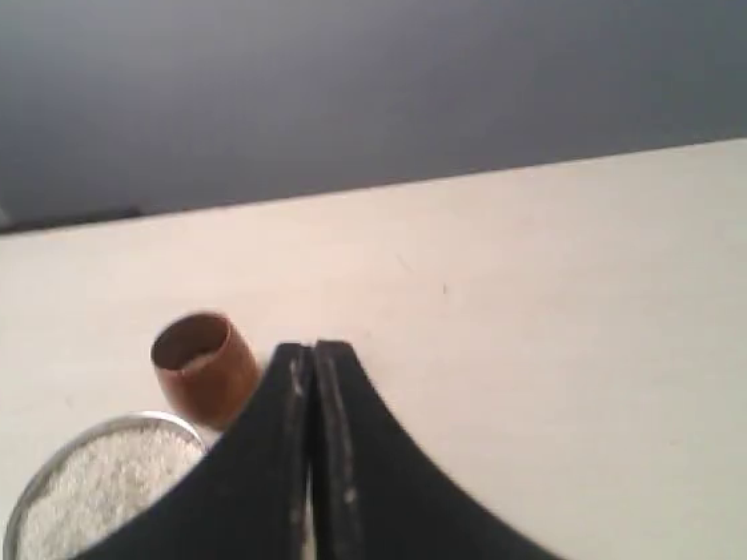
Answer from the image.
Q1. Lining up with the bowl near (141, 419) — what's the left/right and up/down move for the gripper? A rough figure will do.
A1. Left by 124 mm, then down by 234 mm.

Q2. How far does the hand need to go straight ahead to be even with the bowl near (141, 419)? A rough figure will do.
A2. About 295 mm.

